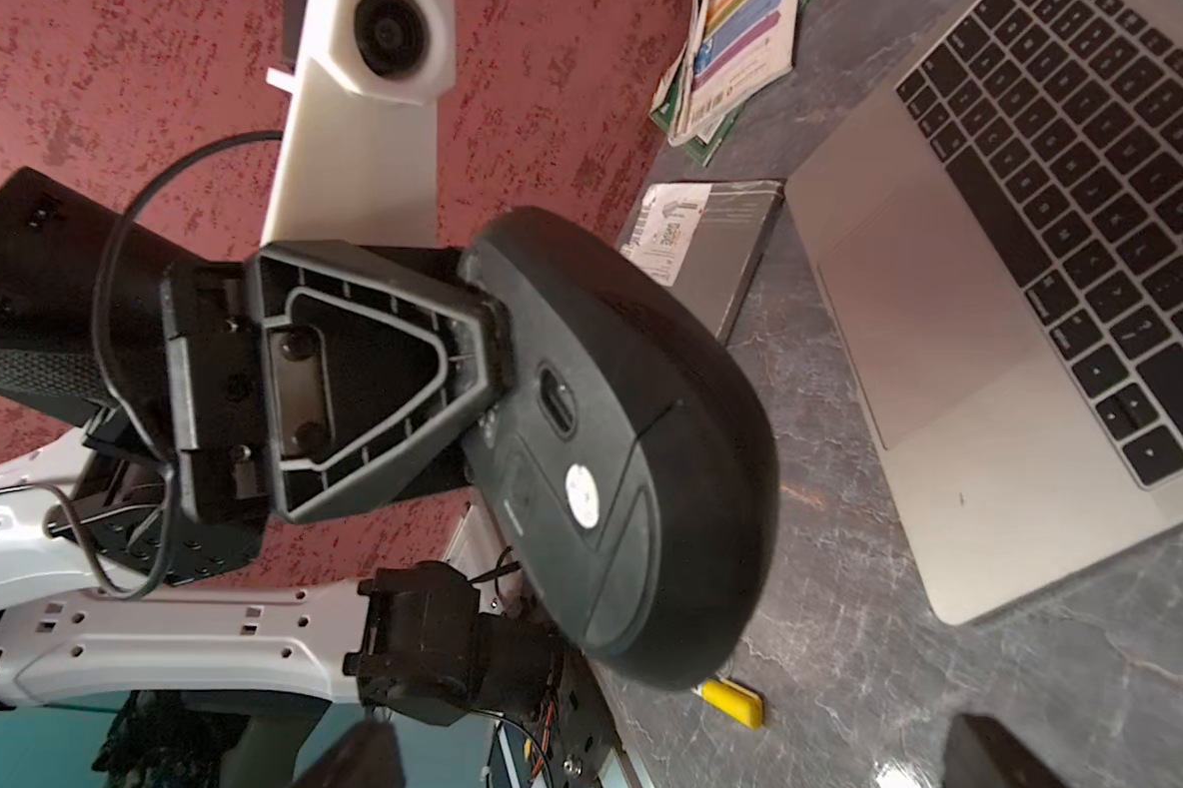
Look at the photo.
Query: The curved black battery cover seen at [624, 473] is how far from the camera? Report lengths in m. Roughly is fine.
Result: Approximately 0.11 m.
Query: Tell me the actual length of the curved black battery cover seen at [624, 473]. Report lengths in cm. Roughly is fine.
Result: 9 cm.
